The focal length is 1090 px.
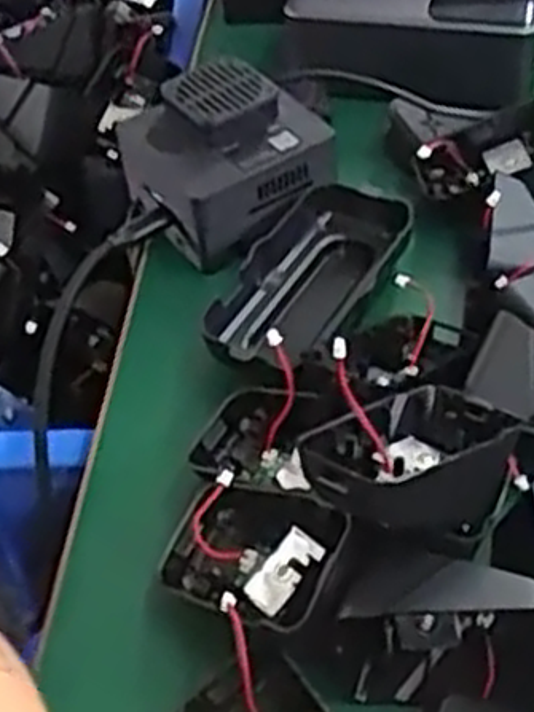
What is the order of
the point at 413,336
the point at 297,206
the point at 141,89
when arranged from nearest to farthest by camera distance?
1. the point at 413,336
2. the point at 297,206
3. the point at 141,89

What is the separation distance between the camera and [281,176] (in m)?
0.48

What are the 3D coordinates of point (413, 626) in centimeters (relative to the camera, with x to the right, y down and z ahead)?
(4.7, 8.6, 34.6)

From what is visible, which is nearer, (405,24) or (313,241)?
(313,241)

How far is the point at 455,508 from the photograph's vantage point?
1.121 feet

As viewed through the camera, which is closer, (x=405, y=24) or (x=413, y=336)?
(x=413, y=336)

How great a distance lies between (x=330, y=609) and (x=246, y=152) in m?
0.23

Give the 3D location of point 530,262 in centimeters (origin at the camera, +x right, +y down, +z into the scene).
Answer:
(10.6, -3.8, 43.3)

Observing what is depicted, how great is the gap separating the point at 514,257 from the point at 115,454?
17.9cm

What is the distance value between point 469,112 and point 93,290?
207 mm

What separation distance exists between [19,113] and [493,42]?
242mm

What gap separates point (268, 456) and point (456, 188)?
0.18m

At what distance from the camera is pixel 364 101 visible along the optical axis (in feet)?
1.84

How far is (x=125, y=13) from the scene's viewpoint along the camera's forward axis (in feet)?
2.48

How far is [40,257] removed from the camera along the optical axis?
576mm

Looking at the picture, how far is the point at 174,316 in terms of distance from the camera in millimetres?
478

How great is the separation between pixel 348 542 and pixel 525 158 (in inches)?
9.40

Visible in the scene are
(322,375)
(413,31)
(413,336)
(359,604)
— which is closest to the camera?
(359,604)

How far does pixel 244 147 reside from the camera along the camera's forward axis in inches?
19.24

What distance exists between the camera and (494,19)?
54.6 cm

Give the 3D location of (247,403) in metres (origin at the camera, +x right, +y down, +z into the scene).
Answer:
(-0.007, 0.018, 0.424)

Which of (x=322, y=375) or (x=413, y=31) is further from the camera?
(x=413, y=31)

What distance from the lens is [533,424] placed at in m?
0.38
